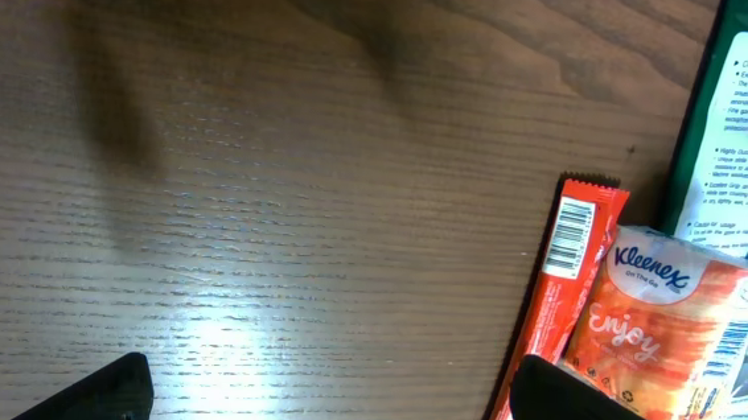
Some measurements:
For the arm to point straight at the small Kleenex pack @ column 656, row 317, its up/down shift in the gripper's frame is 34 mm down.
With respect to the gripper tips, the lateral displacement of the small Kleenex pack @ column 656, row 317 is 130 mm to the right.
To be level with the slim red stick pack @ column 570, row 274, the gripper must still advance 84 mm.
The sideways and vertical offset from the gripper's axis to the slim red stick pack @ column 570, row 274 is 104 mm to the right and 26 mm down.
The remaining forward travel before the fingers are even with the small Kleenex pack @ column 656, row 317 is 65 mm.
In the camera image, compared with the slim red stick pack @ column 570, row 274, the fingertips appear lower.
